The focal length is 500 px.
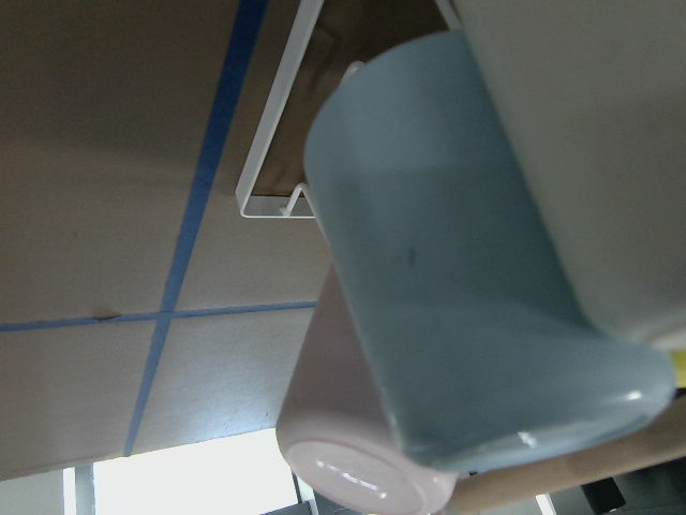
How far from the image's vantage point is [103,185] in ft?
0.751

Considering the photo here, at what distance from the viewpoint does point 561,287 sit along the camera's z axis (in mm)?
84

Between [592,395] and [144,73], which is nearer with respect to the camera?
[592,395]

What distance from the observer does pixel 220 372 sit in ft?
1.581

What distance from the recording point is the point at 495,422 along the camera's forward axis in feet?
0.273

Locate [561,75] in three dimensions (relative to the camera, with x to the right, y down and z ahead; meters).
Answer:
(0.034, -0.028, 0.077)

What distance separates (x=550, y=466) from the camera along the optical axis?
6.45 inches

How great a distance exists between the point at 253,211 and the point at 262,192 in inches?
0.48

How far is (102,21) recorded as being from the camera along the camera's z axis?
16.6 centimetres

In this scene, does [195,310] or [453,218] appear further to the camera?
[195,310]

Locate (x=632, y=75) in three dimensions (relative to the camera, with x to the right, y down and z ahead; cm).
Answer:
(4.1, -2.6, 7.1)

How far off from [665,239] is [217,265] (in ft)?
0.912

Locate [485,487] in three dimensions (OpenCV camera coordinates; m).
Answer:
(0.054, 0.089, 0.191)

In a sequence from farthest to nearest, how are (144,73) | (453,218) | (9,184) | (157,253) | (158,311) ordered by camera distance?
(158,311) > (157,253) > (9,184) > (144,73) > (453,218)

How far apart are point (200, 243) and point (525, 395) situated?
0.785ft

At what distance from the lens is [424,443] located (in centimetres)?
9.2

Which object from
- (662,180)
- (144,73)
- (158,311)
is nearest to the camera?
(662,180)

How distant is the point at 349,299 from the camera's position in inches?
4.52

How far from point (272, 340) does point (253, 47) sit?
0.304 m

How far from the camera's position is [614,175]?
7.1cm

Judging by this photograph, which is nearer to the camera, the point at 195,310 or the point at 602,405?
the point at 602,405

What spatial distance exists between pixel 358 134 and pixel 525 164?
39 millimetres
